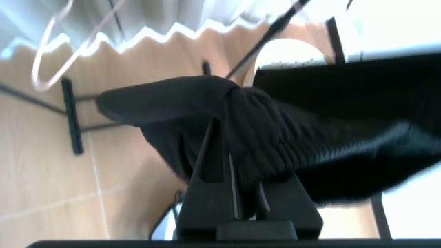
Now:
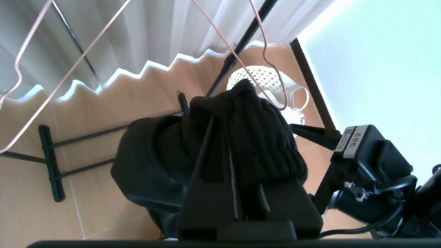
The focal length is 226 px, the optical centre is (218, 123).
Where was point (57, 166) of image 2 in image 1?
[77, 121]
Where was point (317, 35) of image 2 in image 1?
[359, 14]
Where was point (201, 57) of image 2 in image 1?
[231, 25]
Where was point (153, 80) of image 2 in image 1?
[178, 45]
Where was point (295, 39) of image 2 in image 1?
[332, 19]
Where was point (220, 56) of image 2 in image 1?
[251, 27]
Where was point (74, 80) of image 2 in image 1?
[98, 34]
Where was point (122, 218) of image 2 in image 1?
[137, 180]
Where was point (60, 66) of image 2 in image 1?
[87, 17]
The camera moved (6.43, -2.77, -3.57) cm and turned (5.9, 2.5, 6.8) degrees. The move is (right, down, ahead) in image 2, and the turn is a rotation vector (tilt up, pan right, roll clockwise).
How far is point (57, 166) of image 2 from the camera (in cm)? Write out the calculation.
In image 1: (77, 121)
Lens distortion: small
Without the rotation = (77, 121) rotated by (-5.9, -2.5, -6.8) degrees = (64, 163)
Parallax in x = 64 − 57 = 7 px, too small to triangulate
Depth ≈ 114.6 cm
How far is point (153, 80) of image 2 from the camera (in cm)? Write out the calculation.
In image 1: (178, 45)
Lens distortion: small
Without the rotation = (178, 45) rotated by (-5.9, -2.5, -6.8) degrees = (162, 75)
Parallax in x = 162 − 153 = 9 px, too small to triangulate
Depth ≈ 139.9 cm
